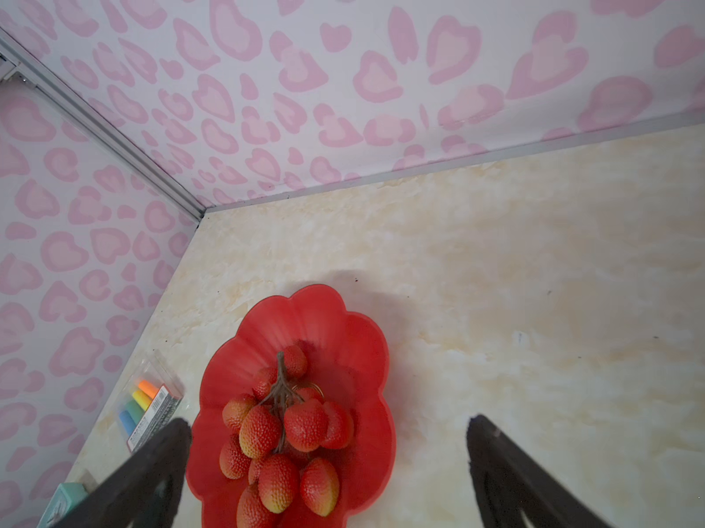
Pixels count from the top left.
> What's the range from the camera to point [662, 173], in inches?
approx. 11.9 in
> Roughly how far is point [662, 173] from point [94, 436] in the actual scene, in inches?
approx. 32.9 in
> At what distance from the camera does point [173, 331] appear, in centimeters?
approx. 52.0 cm
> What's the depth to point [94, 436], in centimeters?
approx. 47.4 cm
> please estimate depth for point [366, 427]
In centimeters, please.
approx. 28.5 cm
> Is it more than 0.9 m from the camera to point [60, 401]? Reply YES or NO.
NO
